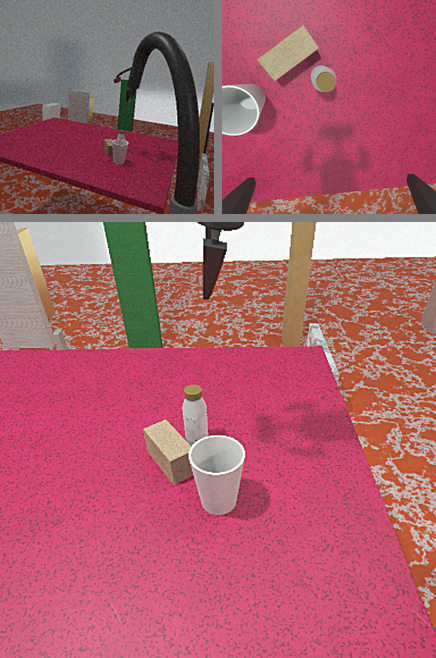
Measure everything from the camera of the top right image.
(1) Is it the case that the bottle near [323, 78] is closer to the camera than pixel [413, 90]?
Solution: Yes.
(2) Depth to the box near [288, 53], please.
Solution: Approximately 310 millimeters.
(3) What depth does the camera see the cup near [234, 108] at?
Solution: Approximately 349 millimeters.
